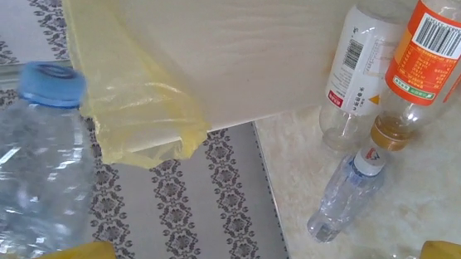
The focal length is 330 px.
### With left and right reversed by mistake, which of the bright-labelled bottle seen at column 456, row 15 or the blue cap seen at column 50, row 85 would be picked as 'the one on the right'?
the blue cap

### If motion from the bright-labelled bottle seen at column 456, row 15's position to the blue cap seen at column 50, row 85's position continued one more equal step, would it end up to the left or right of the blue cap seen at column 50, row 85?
left

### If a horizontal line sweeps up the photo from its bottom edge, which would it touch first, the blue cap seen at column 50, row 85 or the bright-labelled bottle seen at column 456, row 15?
the blue cap

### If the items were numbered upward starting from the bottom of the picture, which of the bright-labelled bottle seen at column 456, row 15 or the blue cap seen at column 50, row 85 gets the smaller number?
the blue cap

